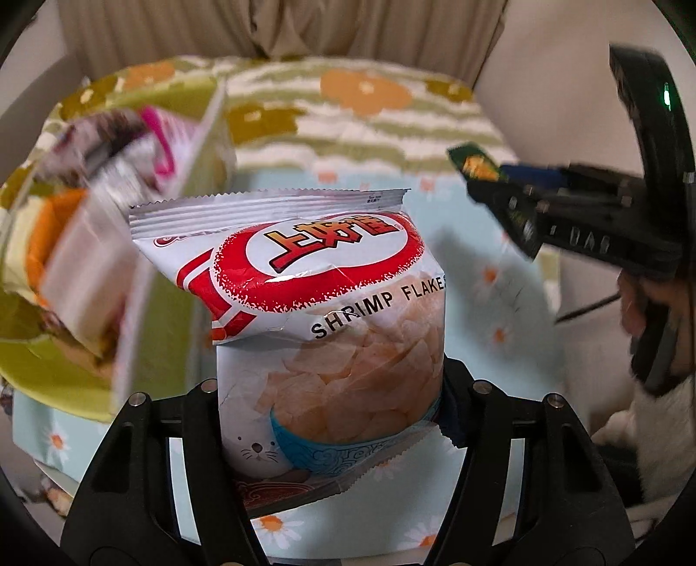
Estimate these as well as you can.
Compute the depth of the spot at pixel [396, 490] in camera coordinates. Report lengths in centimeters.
~17.4 centimeters.
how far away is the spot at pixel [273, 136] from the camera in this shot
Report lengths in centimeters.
~62.2 centimeters.
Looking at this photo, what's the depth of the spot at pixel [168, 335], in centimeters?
~14.4 centimeters.
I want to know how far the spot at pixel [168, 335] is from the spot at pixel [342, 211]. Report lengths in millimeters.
~142 millimeters.
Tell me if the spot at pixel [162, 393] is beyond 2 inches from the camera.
Yes.
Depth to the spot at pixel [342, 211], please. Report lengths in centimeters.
~9.8 centimeters.
